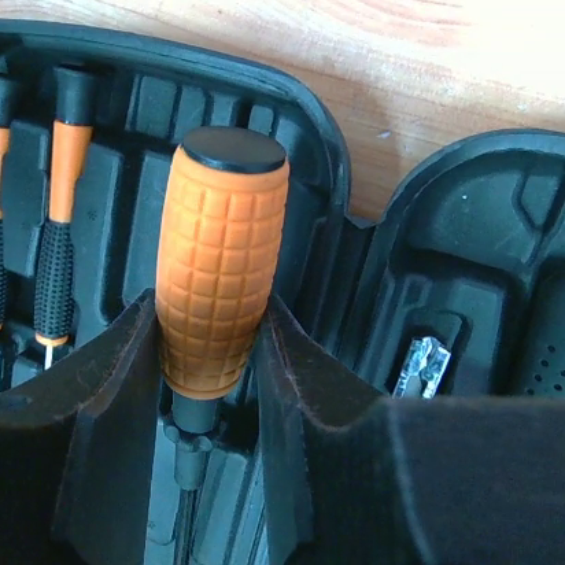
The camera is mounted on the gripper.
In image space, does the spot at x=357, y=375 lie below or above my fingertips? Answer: Below.
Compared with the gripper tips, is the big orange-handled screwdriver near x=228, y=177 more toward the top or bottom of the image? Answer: Top.
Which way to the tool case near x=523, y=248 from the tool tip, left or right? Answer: Right.
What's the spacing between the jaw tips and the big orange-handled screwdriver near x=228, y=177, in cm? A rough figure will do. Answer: ~6 centimeters.
